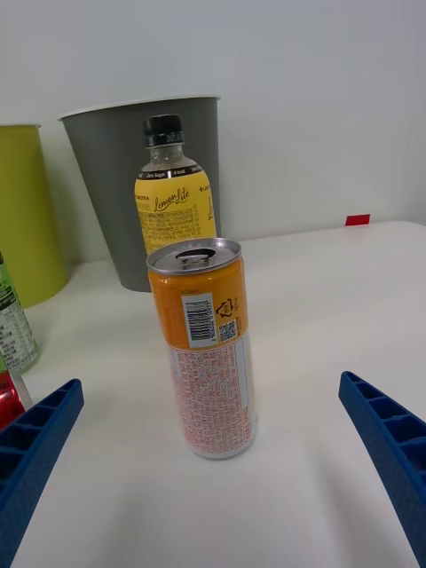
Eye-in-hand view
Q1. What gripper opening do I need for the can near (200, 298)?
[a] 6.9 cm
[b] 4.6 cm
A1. [b] 4.6 cm

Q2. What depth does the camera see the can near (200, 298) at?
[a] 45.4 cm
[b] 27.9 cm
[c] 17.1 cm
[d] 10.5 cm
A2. [c] 17.1 cm

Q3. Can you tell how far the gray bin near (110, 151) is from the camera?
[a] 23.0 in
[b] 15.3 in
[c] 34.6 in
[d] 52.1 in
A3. [b] 15.3 in

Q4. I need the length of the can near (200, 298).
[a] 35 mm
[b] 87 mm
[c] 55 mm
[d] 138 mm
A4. [d] 138 mm

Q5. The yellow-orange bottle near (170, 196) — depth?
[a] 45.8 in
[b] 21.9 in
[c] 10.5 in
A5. [c] 10.5 in

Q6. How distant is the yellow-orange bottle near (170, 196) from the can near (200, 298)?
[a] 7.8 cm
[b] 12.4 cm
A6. [b] 12.4 cm

